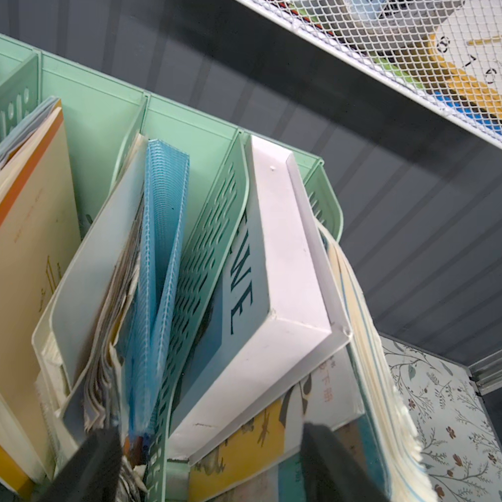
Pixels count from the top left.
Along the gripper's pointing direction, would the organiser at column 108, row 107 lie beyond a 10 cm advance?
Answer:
yes
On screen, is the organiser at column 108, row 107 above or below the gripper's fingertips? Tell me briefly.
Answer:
In the picture, the organiser at column 108, row 107 is above the gripper's fingertips.
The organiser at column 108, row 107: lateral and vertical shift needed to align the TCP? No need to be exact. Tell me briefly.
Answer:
Correction is 8 cm to the left and 6 cm up.
